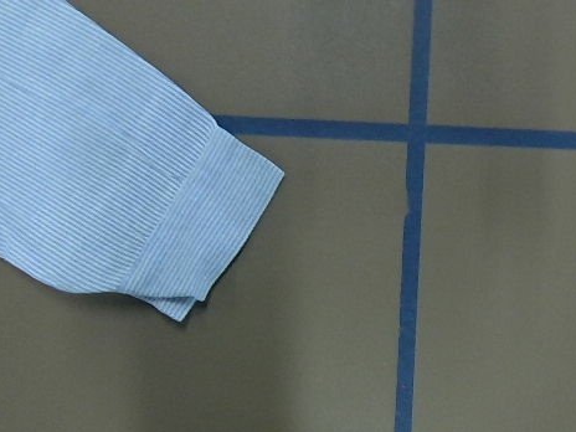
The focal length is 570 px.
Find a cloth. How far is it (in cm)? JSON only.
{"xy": [116, 189], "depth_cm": 31.4}
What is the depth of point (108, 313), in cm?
32.3
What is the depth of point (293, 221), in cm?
32.1
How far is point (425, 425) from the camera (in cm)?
32.9
